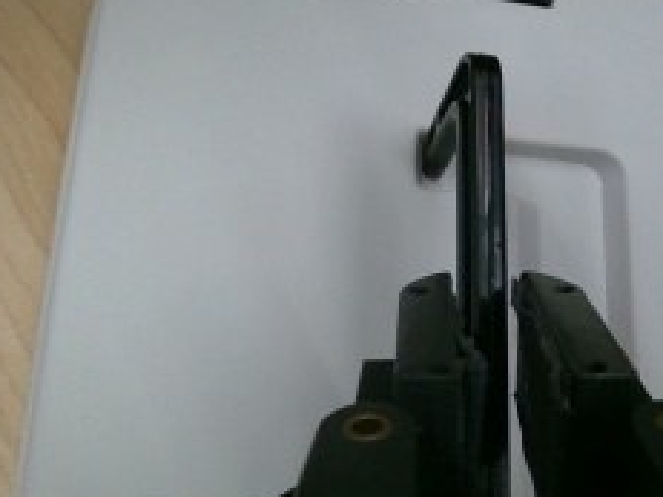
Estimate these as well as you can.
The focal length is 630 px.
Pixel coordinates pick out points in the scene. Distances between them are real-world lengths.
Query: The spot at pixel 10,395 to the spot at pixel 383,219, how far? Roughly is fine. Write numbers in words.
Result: ten centimetres
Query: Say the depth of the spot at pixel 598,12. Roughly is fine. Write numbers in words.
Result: eighteen centimetres
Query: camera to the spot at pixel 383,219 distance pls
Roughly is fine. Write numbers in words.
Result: sixteen centimetres
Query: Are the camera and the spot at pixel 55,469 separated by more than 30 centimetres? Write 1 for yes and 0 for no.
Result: 0
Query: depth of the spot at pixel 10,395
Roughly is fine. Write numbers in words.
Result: seventeen centimetres
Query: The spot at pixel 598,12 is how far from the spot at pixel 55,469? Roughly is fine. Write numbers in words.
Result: eighteen centimetres
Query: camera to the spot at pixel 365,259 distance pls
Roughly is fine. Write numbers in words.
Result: fifteen centimetres
